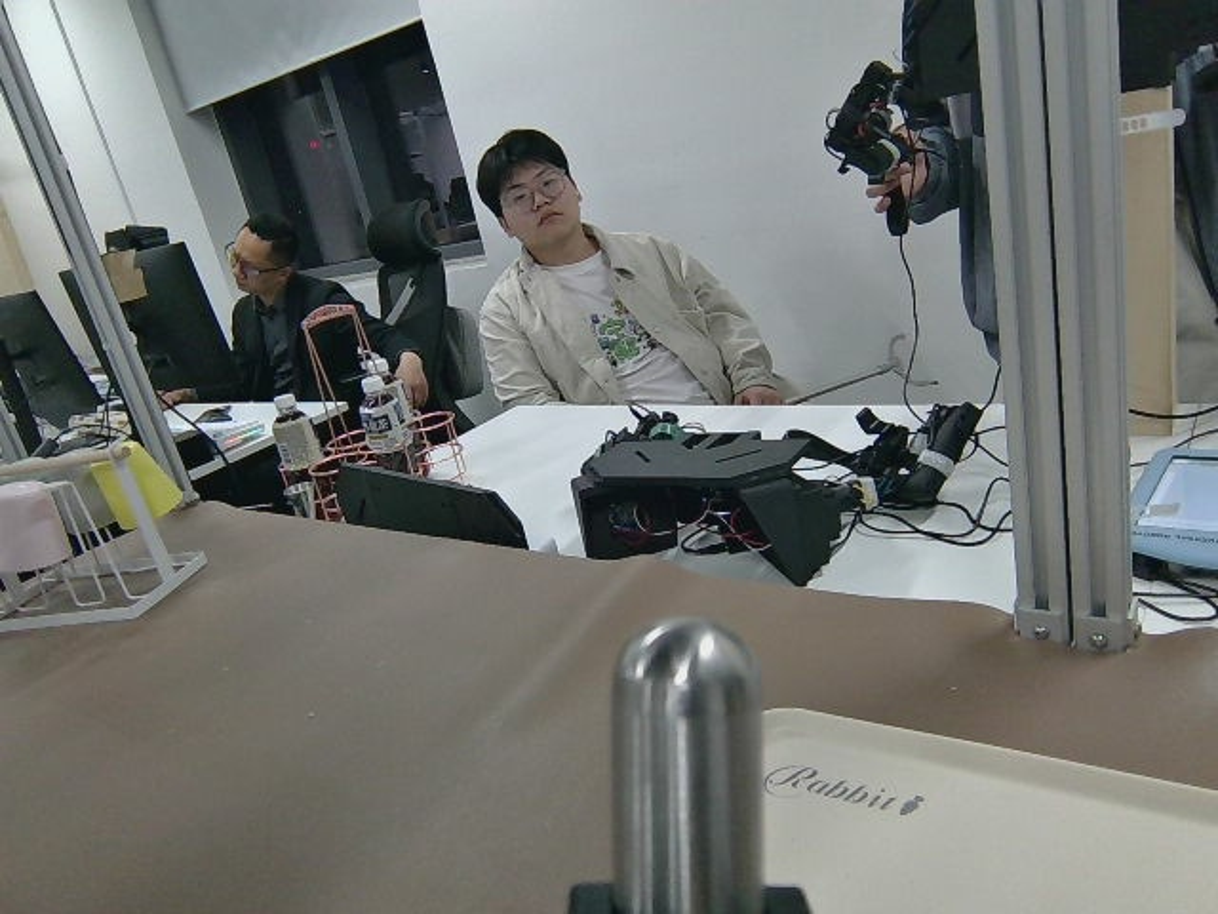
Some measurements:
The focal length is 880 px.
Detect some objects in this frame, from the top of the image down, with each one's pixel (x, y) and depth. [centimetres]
1. plastic water bottle: [383, 419]; 132.6 cm
2. plastic water bottle: [294, 435]; 131.8 cm
3. yellow cloth: [160, 494]; 102.5 cm
4. black computer monitor: [379, 497]; 111.1 cm
5. light blue tablet device: [1175, 501]; 85.2 cm
6. pink cloth: [33, 536]; 93.9 cm
7. white wire rack: [107, 577]; 108.8 cm
8. beige rectangular tray: [863, 815]; 47.2 cm

